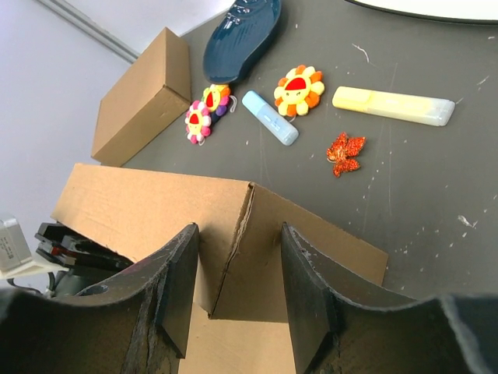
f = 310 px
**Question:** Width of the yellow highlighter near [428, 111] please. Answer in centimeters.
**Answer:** About 2.3 cm.

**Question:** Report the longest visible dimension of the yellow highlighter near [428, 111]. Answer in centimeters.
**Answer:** close to 11.6 cm

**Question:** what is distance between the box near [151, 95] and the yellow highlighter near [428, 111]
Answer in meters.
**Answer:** It's about 0.446 m.

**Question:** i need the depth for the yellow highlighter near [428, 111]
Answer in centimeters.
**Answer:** I'd estimate 26.2 cm.

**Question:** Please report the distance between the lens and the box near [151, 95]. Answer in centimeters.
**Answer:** About 54.5 cm from the camera.

